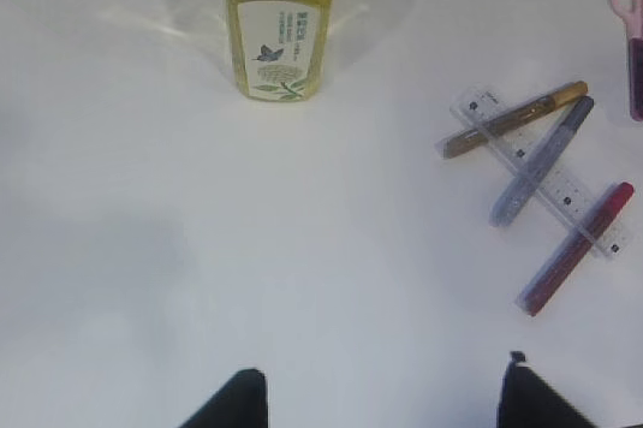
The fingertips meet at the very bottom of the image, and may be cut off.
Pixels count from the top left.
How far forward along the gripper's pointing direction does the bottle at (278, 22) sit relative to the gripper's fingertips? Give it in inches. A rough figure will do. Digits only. 10
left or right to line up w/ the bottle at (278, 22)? left
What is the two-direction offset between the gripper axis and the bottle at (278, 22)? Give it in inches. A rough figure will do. 2 left and 3 up
